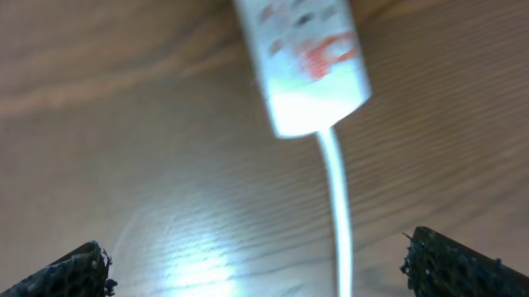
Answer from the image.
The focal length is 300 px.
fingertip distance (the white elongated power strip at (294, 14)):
158 millimetres
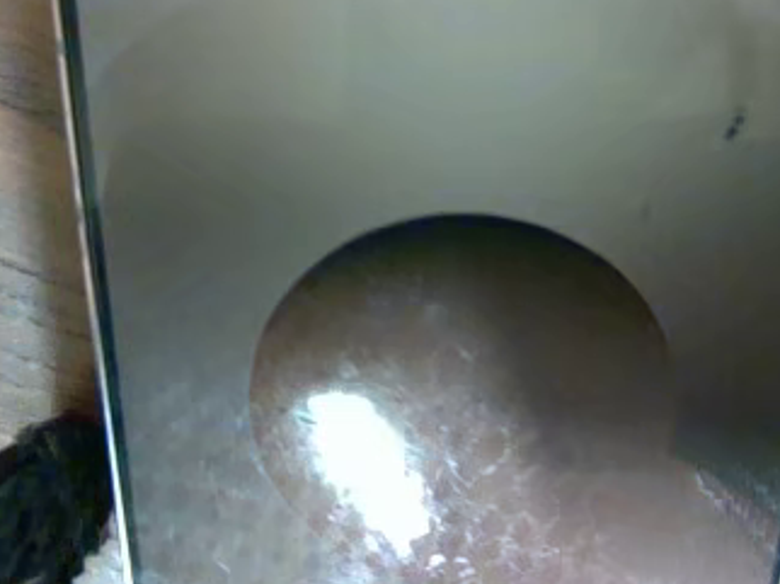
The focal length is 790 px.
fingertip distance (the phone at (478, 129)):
44 millimetres
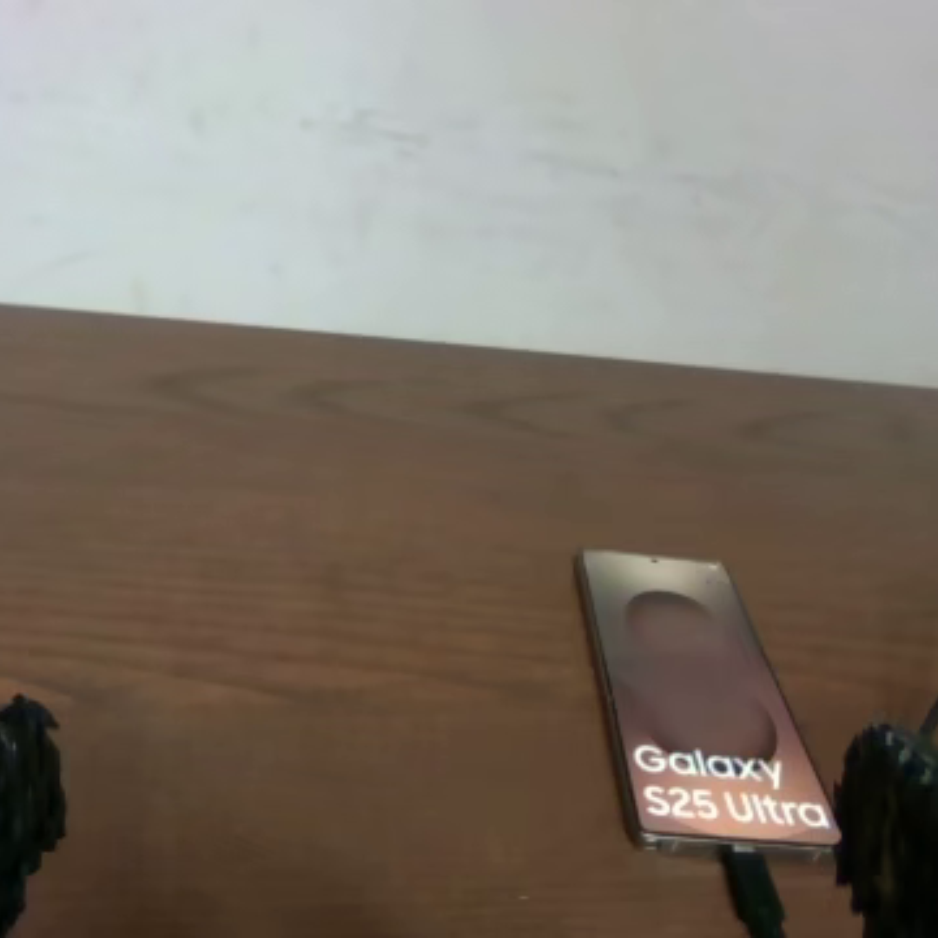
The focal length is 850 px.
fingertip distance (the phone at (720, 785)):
244 millimetres
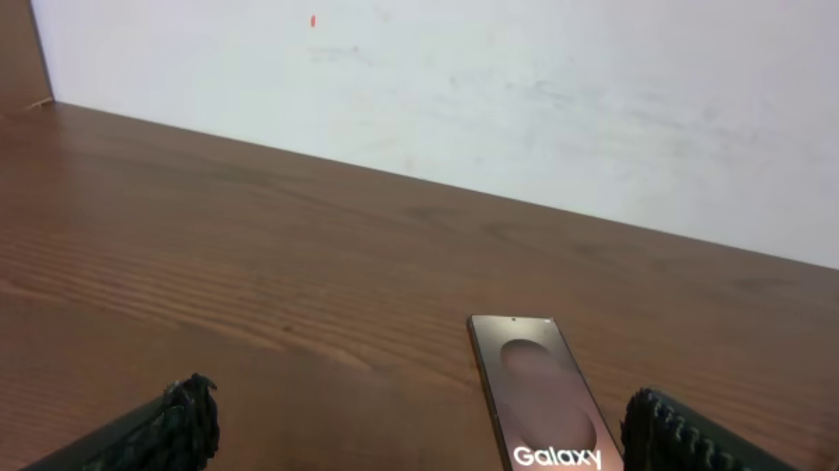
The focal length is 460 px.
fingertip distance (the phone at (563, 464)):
216 millimetres
